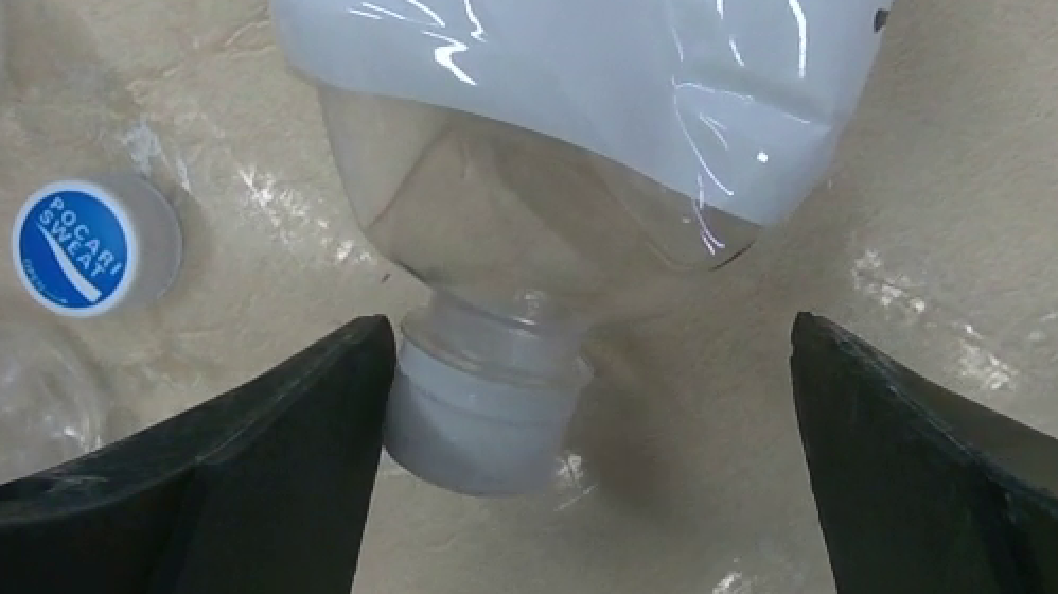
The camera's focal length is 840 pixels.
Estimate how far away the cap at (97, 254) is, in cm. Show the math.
True span ~ 2.7 cm
Endpoints: (89, 179), (104, 312)
Span in the image = sqrt((104 - 89)**2 + (312 - 179)**2) = 134 px
Distance from the camera = focal length * true span / span in the image = 840 * 2.7 / 134 = 16.9 cm
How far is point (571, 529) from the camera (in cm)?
18.0
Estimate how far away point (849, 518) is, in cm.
11.6
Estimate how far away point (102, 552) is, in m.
0.06
